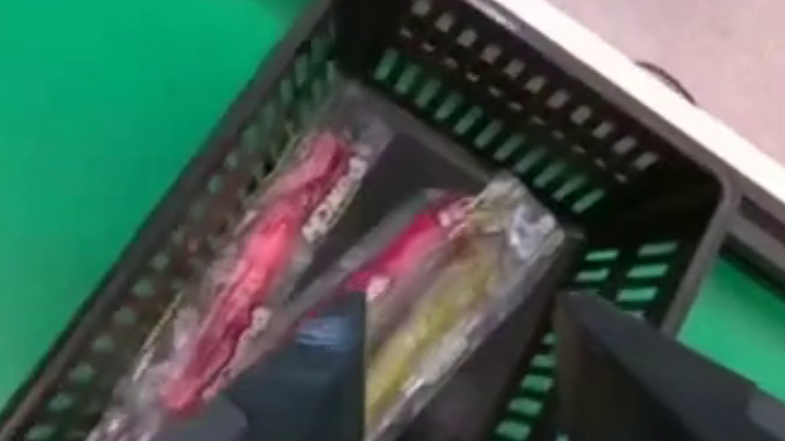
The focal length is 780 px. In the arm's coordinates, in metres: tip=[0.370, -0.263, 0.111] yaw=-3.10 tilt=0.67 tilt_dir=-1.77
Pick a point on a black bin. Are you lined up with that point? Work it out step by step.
Black bin: pixel (449, 434)
Spot straight below the gripper: (375, 381)
Error right in the picture ~ 0.020 m
Error up in the picture ~ -0.014 m
Picture right, in the arm's axes = (cos(yaw), sin(yaw)) = (cos(-3.10), sin(-3.10)) = (-0.999, -0.042)
Picture up, in the arm's axes = (-sin(yaw), cos(yaw)) = (0.042, -0.999)
Move = error right * picture right + error up * picture up = 0.020 * (-0.999, -0.042) + (-0.014) * (0.042, -0.999) = (-0.021, 0.013) m
New position = tip + move = (0.370, -0.263) + (-0.021, 0.013) = (0.349, -0.250) m
Length of the move = sqrt((-0.021)**2 + 0.013**2) = 0.025 m
Lined up (within 0.02 m)? 0.025 >= 0.02, so no
